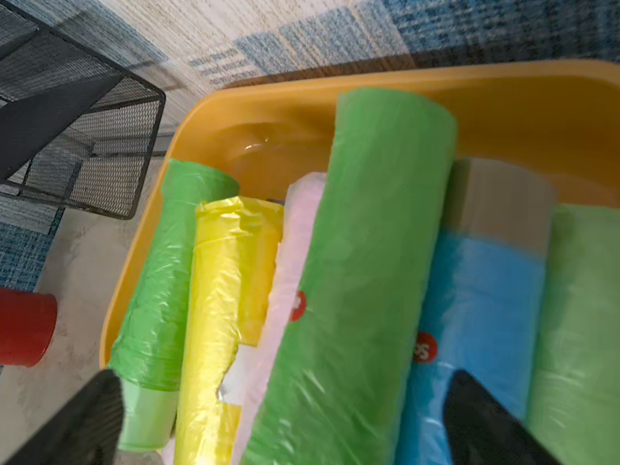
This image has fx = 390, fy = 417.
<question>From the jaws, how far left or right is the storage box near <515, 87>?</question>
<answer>Right 0.118m.</answer>
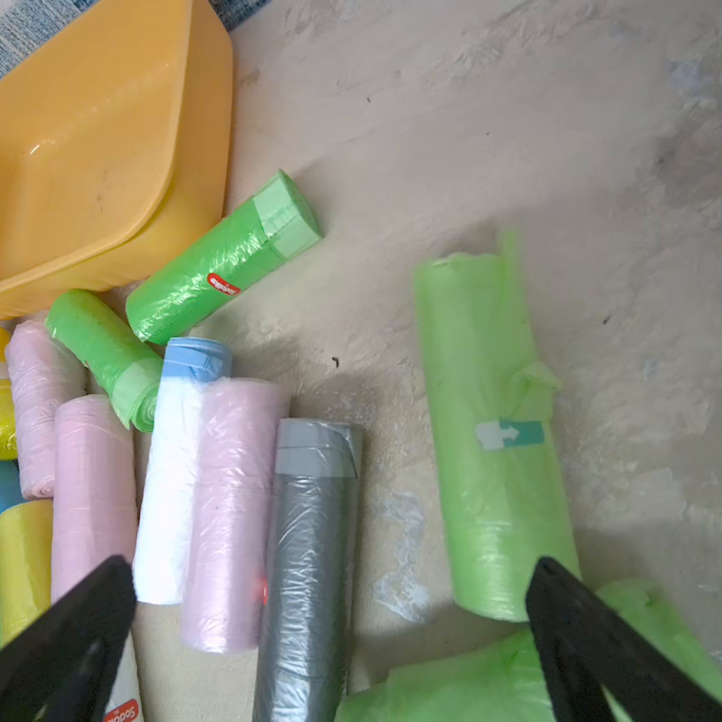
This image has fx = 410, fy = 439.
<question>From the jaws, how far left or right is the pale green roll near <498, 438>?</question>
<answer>Right 0.066m.</answer>
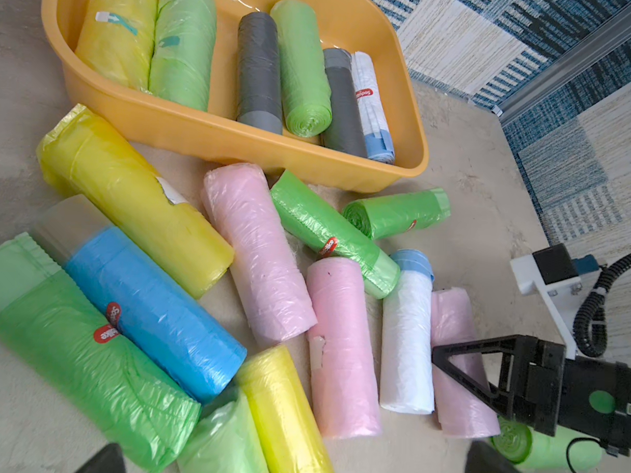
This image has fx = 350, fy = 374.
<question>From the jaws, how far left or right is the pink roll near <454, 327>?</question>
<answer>Right 0.155m.</answer>
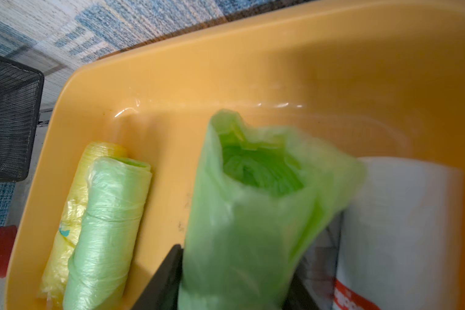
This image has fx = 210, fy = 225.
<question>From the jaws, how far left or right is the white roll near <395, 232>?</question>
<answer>Right 0.070m.</answer>
